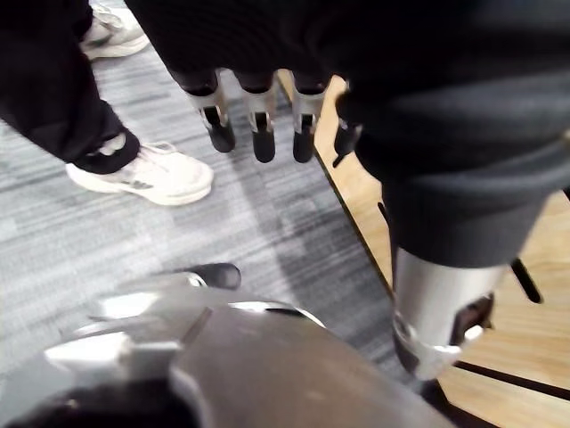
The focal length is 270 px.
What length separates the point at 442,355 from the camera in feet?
0.318

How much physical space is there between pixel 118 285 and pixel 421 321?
0.576 m

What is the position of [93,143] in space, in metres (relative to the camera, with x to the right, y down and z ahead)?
(-0.266, -0.106, 0.362)

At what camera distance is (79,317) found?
49.0 cm

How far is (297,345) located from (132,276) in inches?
19.53

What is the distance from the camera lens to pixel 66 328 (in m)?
0.482

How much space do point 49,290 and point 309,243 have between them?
507 mm

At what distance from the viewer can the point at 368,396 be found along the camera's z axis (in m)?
0.116

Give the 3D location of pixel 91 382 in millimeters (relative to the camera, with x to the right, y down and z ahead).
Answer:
(-93, 74, 125)

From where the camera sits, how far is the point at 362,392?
0.387 feet

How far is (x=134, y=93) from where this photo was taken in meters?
0.651

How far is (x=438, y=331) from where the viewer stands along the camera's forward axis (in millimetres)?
89

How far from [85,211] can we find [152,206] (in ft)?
0.404

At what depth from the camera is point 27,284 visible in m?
0.487

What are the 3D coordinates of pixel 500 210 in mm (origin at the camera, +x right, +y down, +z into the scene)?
(45, -2, 59)

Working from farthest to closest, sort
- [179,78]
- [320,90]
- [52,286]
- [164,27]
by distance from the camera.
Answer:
[52,286]
[320,90]
[179,78]
[164,27]

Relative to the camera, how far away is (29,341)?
464 millimetres

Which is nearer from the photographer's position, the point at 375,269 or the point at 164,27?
the point at 164,27

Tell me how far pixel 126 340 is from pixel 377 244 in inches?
21.60

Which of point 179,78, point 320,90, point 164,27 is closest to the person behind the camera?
point 164,27

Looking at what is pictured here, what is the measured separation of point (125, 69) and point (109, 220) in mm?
392

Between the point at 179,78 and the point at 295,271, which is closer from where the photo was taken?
the point at 179,78
